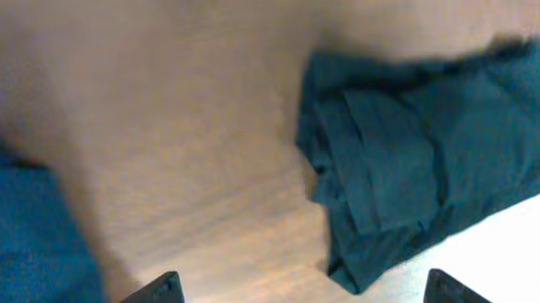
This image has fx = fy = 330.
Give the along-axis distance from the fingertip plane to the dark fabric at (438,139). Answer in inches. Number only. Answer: 9.1
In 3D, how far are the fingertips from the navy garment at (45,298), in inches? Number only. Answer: 11.2
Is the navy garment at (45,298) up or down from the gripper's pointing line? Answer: down
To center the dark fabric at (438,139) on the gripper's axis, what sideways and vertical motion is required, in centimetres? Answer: right by 13.0, then down by 4.0
